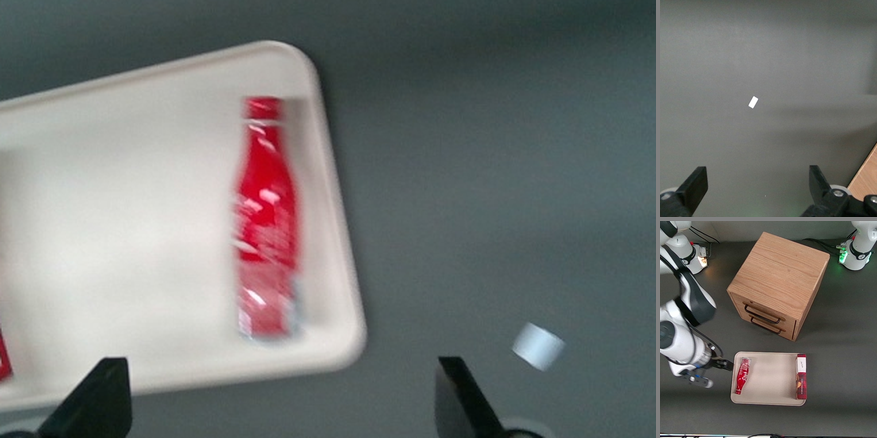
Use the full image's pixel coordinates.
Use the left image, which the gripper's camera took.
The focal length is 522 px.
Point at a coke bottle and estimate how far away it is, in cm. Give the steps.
Location: (266, 222)
Edge pixels: (266, 99), (266, 338)
Apparent span = 338 - 99 = 239 px
True span ~ 18.8 cm
Distance = focal length * true span / apparent span = 522 * 18.8 / 239 = 41.1 cm
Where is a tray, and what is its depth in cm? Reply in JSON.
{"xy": [115, 244], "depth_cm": 45.3}
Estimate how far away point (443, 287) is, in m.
0.421
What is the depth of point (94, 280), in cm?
45.8
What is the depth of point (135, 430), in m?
0.464
